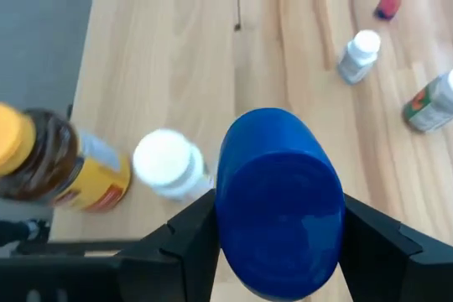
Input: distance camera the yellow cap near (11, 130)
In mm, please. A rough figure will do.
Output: Around 170 millimeters.
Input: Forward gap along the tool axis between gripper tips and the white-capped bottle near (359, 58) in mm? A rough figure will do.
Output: Around 361 millimeters.
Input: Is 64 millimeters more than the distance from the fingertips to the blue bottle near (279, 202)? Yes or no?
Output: Yes.
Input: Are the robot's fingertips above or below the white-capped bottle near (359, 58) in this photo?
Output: Below.
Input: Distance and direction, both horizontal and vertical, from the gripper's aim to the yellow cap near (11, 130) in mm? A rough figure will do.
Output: Left 163 millimeters and up 9 millimeters.
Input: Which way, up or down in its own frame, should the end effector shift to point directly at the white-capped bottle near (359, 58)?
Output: Up.
